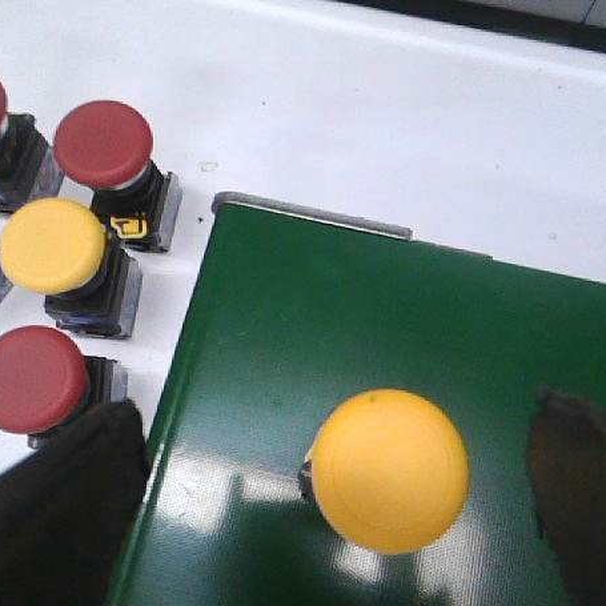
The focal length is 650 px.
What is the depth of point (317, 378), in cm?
23.7
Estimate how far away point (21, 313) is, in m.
0.31
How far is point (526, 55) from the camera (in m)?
0.36
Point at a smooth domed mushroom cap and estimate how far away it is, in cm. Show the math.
Location: (388, 469)
Opposite edges: (317, 433), (462, 509)
Apparent size = √((462 - 317)² + (509 - 433)²) = 164 px
True size ≈ 4.0 cm
Depth = focal length · true size / apparent size = 650 · 4.0 / 164 = 15.9 cm
